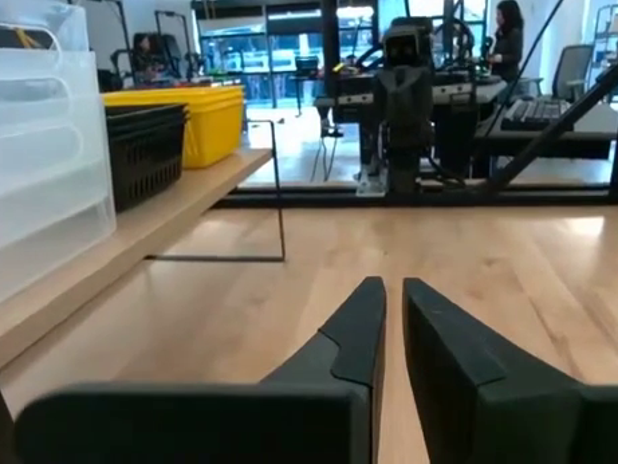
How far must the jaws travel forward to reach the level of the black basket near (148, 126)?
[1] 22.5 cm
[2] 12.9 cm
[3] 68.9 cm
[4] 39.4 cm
[1]
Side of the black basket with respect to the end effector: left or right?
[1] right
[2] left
[2]
